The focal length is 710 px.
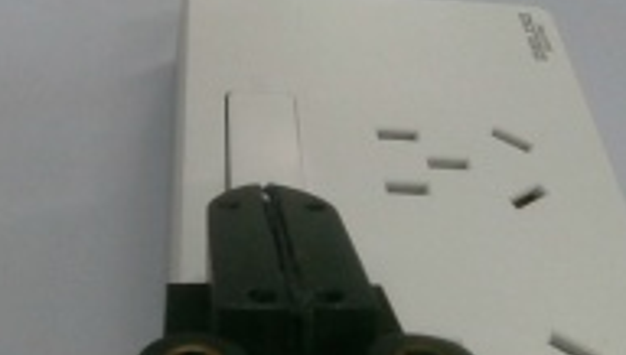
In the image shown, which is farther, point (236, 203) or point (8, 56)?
point (8, 56)

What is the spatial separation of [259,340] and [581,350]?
2.66 inches

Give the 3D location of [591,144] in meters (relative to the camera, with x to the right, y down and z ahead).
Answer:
(0.054, -0.006, 0.151)

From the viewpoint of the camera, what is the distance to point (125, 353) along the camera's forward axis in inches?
5.01

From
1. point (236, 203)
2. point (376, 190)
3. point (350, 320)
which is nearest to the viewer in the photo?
point (350, 320)

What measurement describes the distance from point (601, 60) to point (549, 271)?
0.097 m

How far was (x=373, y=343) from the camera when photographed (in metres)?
0.078

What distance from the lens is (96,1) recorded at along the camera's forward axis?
180 mm

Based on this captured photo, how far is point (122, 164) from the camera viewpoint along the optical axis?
15.2cm

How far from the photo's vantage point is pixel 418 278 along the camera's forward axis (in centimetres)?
12.2

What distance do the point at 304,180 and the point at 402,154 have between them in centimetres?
2.4

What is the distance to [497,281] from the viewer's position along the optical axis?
126 mm

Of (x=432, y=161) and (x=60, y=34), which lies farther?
(x=60, y=34)

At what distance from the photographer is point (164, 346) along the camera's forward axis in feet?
0.232

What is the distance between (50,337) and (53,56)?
0.242 ft

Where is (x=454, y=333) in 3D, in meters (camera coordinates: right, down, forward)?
(0.022, 0.025, 0.118)

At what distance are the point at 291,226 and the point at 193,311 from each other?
0.059ft

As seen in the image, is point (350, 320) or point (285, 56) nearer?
point (350, 320)

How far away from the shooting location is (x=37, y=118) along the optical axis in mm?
154

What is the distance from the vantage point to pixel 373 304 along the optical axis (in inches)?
3.14

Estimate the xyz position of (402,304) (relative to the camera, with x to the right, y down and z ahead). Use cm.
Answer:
(1.4, 2.1, 11.7)

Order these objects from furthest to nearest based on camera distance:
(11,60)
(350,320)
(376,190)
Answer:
(11,60) → (376,190) → (350,320)

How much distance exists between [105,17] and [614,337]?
0.438 feet
